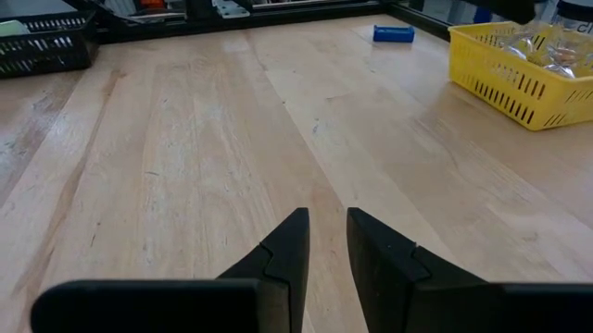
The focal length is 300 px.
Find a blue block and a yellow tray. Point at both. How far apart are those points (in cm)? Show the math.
Blue block: at (387, 33), depth ~ 46.8 cm
Yellow tray: at (547, 100), depth ~ 25.0 cm
Difference across the image ~ 16.8 cm
Depth difference = 46.8 - 25.0 = 21.8 cm
Straight-line distance = sqrt(difference across the image**2 + depth difference**2) = sqrt(16.8**2 + 21.8**2) = 27.5 cm
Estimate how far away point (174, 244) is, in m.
0.190
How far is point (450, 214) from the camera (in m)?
0.204
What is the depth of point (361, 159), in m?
0.252
